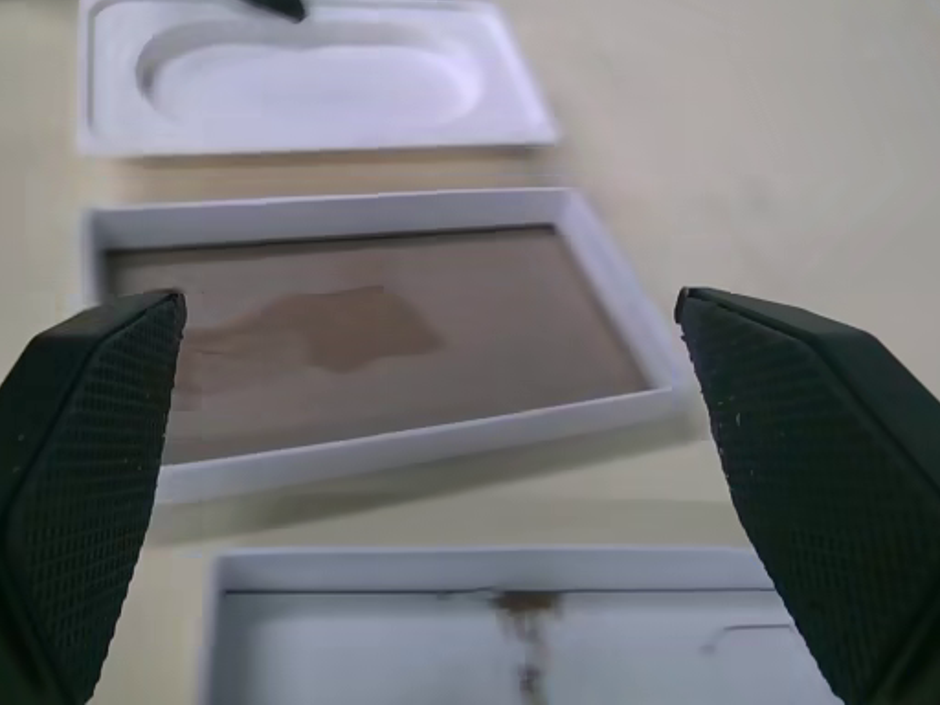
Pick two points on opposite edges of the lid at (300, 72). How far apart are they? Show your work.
Actual span ≈ 19.7 cm
Opposite edges: (79, 72), (529, 72)
Apparent span = 529 - 79 = 450 px
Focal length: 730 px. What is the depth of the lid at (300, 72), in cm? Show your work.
Depth = focal length × actual span / apparent span = 730 × 19.7 / 450 = 32.0 cm
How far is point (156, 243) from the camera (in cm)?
24.0
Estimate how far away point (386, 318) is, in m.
0.238
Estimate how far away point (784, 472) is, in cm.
7.7
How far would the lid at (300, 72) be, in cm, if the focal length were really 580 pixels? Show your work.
Depth = focal length × actual span / apparent span = 580 × 19.7 / 450 = 25.4 cm
